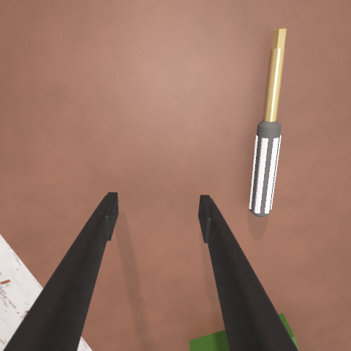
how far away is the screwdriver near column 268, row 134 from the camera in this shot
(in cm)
roughly 16.4 centimetres
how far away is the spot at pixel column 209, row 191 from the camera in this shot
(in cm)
roughly 19.5 centimetres
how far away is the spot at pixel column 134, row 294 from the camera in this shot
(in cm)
roughly 23.3 centimetres
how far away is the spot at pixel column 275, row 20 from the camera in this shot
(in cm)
roughly 15.1 centimetres
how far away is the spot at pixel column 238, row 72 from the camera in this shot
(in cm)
roughly 16.2 centimetres
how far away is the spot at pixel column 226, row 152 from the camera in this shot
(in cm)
roughly 18.3 centimetres
